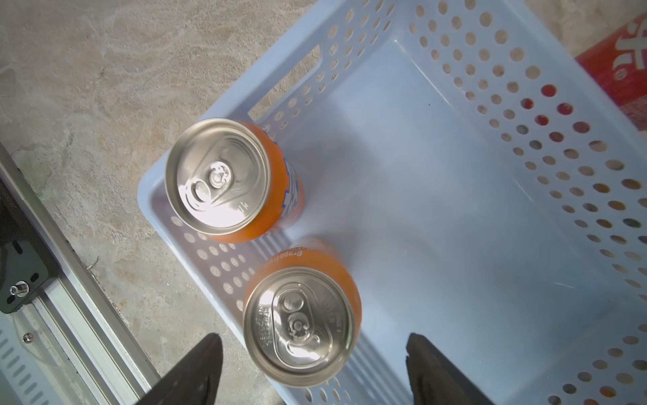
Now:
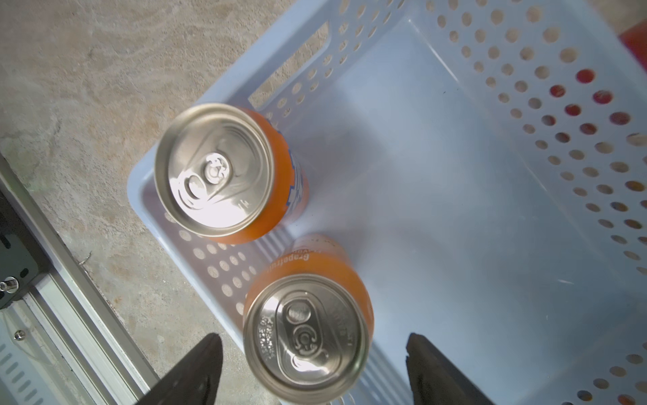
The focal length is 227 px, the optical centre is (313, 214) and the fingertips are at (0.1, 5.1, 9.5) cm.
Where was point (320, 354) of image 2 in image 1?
[312, 339]
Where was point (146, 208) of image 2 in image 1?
[155, 213]
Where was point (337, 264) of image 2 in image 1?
[329, 260]
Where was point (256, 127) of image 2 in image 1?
[254, 138]
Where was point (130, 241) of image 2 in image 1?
[136, 246]
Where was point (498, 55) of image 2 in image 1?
[474, 72]
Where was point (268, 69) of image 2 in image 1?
[267, 86]
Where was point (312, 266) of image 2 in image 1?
[305, 260]
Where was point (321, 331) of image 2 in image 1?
[312, 318]
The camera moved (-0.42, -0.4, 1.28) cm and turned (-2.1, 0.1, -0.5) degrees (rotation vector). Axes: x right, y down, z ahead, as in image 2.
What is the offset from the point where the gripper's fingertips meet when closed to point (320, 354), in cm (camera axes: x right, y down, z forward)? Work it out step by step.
In image 1: (312, 339)
Lens distortion: small
Corrected for the turn = (312, 339) rotated by (2.1, -0.1, 0.5) degrees = (311, 328)
Shift in y = 328 - 354 = -26 px
Pixels from centre = 328 - 214 = 114 px
Depth = (focal length × move down - pixels from centre × move ahead) / shift = (227 × (-0.4) - 114 × 1.28) / (-26) = (-90.8 - 145.92) / (-26) = -236.72 / (-26) = 9.1 cm
Right of the camera ≈ 0.3 cm
Down from the camera ≈ 5.2 cm
From the fingertips = (right, down, depth) - fingertips = (0.3, 5.2, 9.1) - (0.1, 5.1, 9.5) = (0.2, 0.1, -0.4) cm
Is that point where the fingertips would close? yes
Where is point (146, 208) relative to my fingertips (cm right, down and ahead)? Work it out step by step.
In image 1: (155, 213)
Lens distortion: small
Corrected for the turn = (155, 213) rotated by (2.1, -0.1, 0.5) degrees = (154, 203)
Shift in x = 154 - 146 = 8 px, too small to triangulate
Depth ≈ 14.1 cm
Right of the camera = (x - centre x) × depth / focal length = (146 - 313) × 14.1 / 227 = -10.4 cm
Down from the camera = (y - centre y) × depth / focal length = (208 - 214) × 14.1 / 227 = -0.4 cm
From the fingertips = (right, down, depth) - fingertips = (-10.4, -0.4, 14.1) - (0.1, 5.1, 9.5) = (-10.5, -5.5, 4.6) cm
Is that point where the fingertips would close? no
